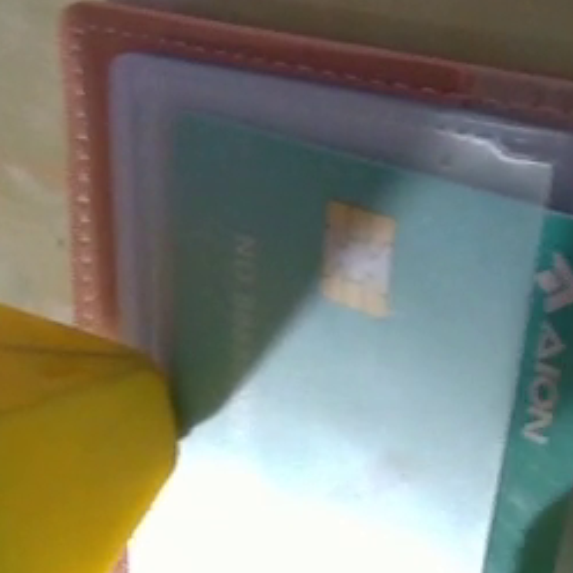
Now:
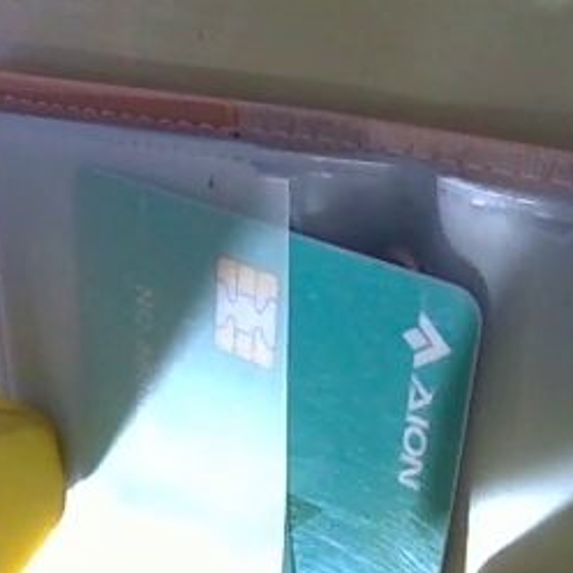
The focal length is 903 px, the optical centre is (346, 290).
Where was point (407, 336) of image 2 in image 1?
moved
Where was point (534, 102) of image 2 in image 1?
out of view
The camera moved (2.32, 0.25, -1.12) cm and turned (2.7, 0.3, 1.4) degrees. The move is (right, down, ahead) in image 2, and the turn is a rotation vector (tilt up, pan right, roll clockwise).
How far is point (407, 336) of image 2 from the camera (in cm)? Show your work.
Match in image 1: it moved, so can't triangulate
Depth ≈ 8.8 cm
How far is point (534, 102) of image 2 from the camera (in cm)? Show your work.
Match in image 1: out of view, so can't triangulate
Depth ≈ 8.2 cm
